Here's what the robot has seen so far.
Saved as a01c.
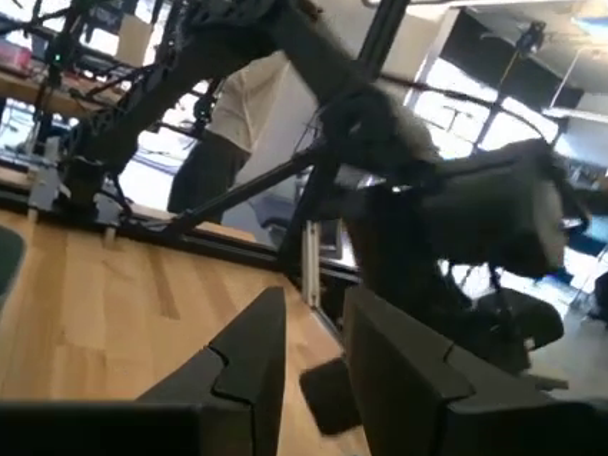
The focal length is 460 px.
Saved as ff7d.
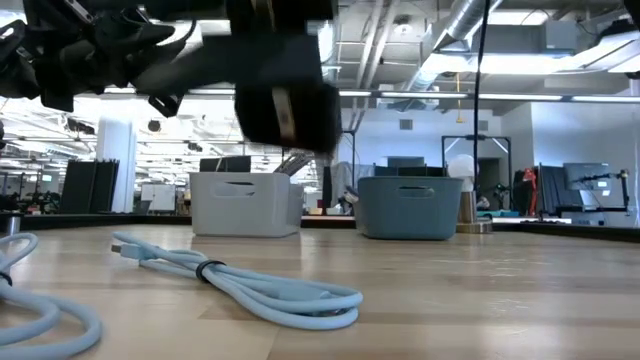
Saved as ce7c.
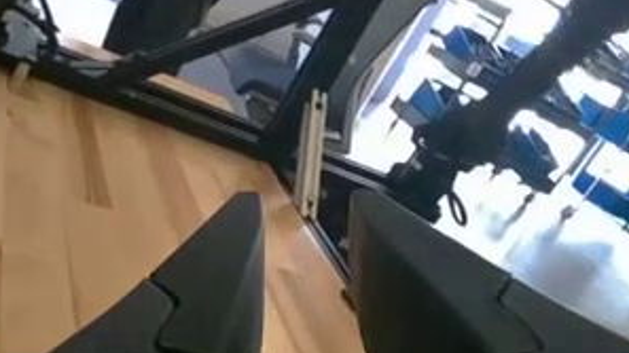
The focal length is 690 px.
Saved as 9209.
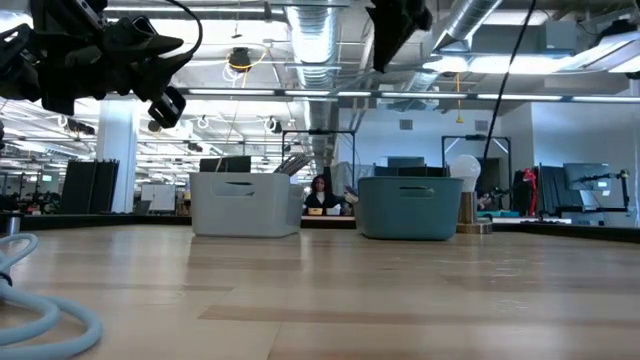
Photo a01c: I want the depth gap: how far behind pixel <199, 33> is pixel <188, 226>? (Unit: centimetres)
Seen from the camera, pixel <188, 226> lies further off than pixel <199, 33> by about 30.1 centimetres.

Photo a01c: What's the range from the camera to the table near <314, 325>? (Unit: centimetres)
The distance between the lens and the table near <314, 325> is 68.6 centimetres.

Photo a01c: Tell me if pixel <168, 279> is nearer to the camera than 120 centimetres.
Yes.

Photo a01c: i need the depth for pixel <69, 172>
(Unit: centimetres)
From the lens, pixel <69, 172> is about 64.1 centimetres away.

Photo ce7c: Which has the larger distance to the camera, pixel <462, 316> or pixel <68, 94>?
Comparing pixel <462, 316> with pixel <68, 94>, the object at greater depth is pixel <68, 94>.

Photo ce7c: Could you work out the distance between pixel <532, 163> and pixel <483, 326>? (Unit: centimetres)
The vector from pixel <532, 163> to pixel <483, 326> has a length of 547.8 centimetres.

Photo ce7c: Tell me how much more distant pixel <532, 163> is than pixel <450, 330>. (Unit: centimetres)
The distance from the camera to pixel <532, 163> minus the distance to pixel <450, 330> comes out to 523.7 centimetres.

